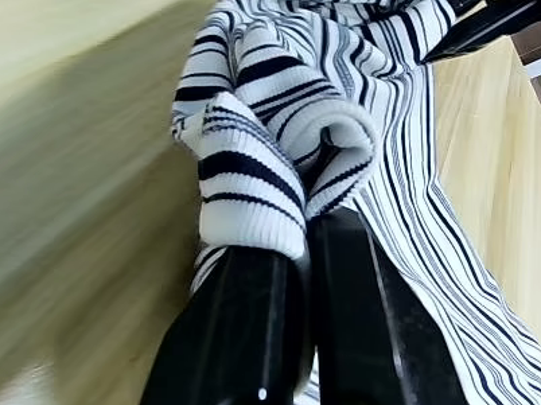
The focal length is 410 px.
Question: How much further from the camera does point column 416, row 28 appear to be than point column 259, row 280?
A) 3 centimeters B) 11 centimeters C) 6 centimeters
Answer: B)

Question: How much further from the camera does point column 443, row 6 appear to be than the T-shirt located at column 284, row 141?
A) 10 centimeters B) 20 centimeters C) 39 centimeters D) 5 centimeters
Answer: A)

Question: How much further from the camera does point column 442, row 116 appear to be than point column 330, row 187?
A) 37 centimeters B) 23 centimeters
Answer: B)

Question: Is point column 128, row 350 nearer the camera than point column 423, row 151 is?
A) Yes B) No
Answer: A)

